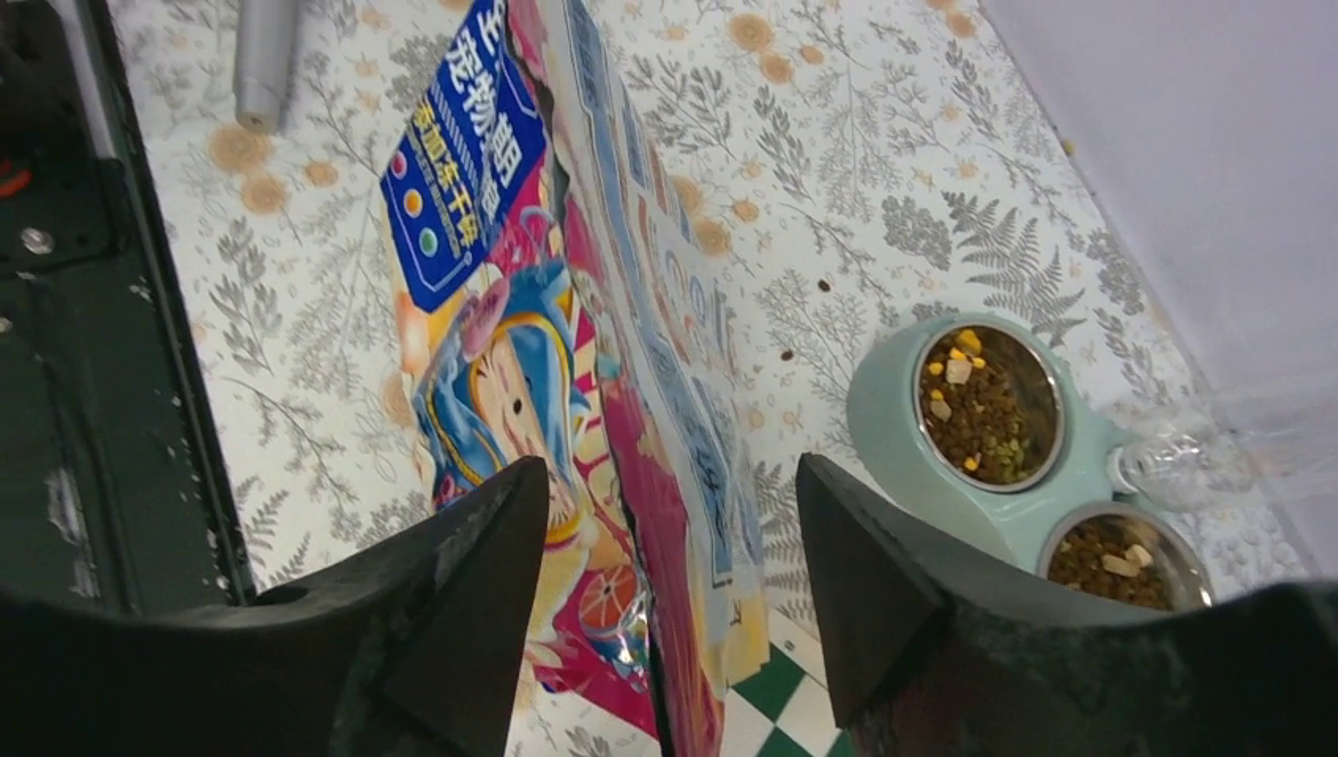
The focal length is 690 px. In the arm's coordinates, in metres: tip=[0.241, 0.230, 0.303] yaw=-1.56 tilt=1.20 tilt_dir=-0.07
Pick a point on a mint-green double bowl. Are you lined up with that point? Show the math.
Mint-green double bowl: at (1001, 519)
Where the gripper would land if lowered straight down: (587, 562)
Error right in the picture ≈ 0.260 m
Error up in the picture ≈ 0.025 m
Picture right, in the arm's axes = (cos(yaw), sin(yaw)) = (cos(-1.56), sin(-1.56)) = (0.011, -1.000)
Picture up, in the arm's axes = (-sin(yaw), cos(yaw)) = (1.000, 0.011)
Move = error right × picture right + error up × picture up = 0.260 × (0.011, -1.000) + 0.025 × (1.000, 0.011) = (0.028, -0.260) m
New position = tip + move = (0.241, 0.230) + (0.028, -0.260) = (0.269, -0.030) m
Distance to move = √(0.028² + (-0.260)²) = 0.262 m
Lined up (within 0.02 m)? 0.262 ≥ 0.02, so no
